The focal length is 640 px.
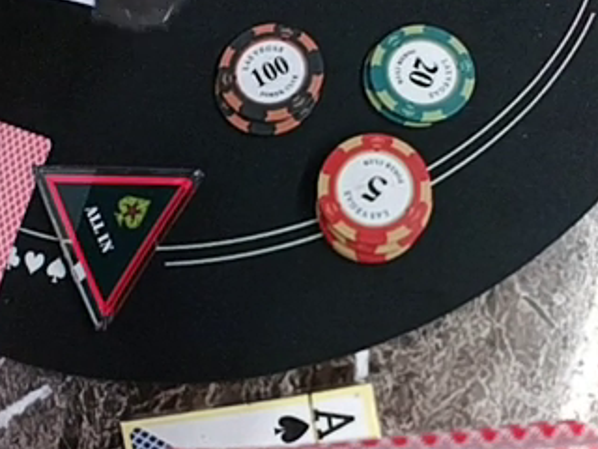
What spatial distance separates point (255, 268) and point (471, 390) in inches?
3.63

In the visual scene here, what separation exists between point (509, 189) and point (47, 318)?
18.5 cm

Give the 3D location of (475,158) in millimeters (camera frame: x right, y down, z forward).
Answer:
(66, -26, 236)

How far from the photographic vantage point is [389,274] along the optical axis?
0.761 ft

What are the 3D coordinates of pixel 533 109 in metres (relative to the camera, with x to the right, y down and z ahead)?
(0.091, -0.046, 0.238)

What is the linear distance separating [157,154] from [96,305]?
0.203ft

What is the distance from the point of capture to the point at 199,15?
0.252 meters

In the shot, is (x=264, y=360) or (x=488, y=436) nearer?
(x=488, y=436)

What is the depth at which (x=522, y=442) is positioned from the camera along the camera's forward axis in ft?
0.215

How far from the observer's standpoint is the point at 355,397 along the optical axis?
210mm

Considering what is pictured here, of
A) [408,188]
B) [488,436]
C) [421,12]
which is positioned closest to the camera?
[488,436]

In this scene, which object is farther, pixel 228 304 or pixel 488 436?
pixel 228 304

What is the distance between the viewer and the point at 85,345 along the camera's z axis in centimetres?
23.5

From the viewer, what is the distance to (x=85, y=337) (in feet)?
0.774

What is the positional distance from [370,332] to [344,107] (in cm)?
8.5

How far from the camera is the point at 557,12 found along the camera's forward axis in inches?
9.57

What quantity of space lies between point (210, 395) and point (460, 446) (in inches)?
6.97

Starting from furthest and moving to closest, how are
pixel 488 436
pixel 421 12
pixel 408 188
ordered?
pixel 421 12
pixel 408 188
pixel 488 436

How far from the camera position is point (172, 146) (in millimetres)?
244

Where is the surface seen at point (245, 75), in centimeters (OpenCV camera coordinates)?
(-2.1, -5.6, 24.0)

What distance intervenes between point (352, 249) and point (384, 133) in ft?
0.154

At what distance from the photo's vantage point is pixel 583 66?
239 millimetres

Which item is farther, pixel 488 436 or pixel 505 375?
pixel 505 375
